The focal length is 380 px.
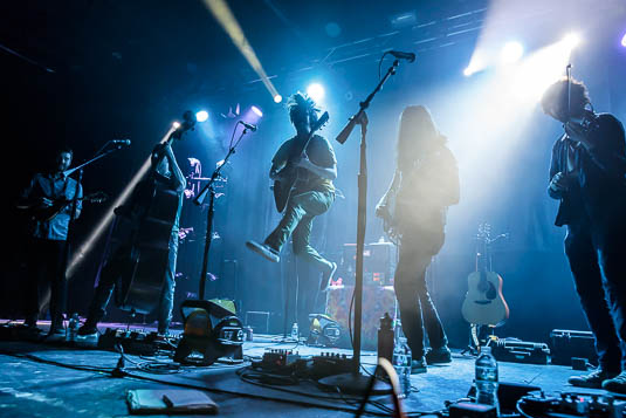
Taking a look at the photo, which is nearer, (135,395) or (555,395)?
(135,395)

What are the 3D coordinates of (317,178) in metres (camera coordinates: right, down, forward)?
(0.05, -0.35, 4.31)

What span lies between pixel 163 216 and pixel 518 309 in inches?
238

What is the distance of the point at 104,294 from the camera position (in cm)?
413

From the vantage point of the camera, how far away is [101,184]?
874cm

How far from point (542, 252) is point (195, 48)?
27.0 feet

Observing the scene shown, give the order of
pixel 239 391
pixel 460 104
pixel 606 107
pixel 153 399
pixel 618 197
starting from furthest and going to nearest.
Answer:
1. pixel 460 104
2. pixel 606 107
3. pixel 618 197
4. pixel 239 391
5. pixel 153 399

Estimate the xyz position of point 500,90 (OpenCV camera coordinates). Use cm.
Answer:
(386, -244, 788)

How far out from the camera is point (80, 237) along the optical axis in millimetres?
8384

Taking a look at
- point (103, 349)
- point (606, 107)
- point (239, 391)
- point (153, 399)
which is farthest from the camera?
point (606, 107)

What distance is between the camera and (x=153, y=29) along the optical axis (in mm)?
7807

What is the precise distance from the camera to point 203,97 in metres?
9.79

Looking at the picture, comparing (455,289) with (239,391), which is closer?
(239,391)

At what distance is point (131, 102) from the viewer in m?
9.06

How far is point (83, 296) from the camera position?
8319 mm

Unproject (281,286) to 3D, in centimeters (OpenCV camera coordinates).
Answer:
(-75, 182, 891)

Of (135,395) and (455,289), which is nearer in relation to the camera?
(135,395)

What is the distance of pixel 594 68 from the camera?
22.6 feet

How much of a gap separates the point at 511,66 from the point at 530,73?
1.24 ft

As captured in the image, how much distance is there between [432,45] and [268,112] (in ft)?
14.6

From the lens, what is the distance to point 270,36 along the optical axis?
8263 mm

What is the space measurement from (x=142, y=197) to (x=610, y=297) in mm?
4434

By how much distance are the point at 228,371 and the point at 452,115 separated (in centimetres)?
738
